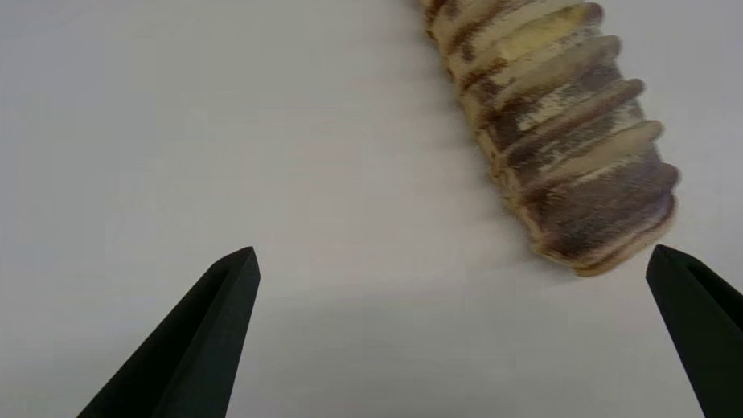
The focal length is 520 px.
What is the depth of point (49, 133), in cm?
20.8
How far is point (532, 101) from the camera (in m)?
0.198
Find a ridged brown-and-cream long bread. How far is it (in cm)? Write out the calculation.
Position in the image: (564, 133)
Edge pixels: (478, 143), (623, 78)
Span in pixels = sqrt((623 - 478)**2 + (143 - 78)**2) = 159 px
Actual span ~ 6.1 cm
Distance = focal length * actual span / span in pixels = 520 * 6.1 / 159 = 19.9 cm
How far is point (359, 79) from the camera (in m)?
0.227
